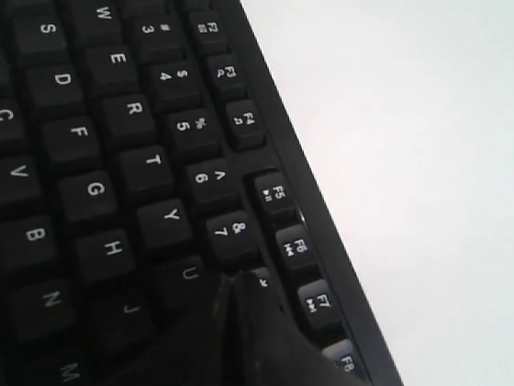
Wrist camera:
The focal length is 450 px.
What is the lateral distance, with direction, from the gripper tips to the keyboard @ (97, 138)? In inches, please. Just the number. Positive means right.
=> -1.6
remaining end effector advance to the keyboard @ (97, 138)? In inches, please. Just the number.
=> 1.6
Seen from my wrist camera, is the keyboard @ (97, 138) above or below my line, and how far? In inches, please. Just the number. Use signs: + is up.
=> 1.7
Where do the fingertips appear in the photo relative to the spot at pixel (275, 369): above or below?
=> above
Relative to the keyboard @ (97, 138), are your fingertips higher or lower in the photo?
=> lower
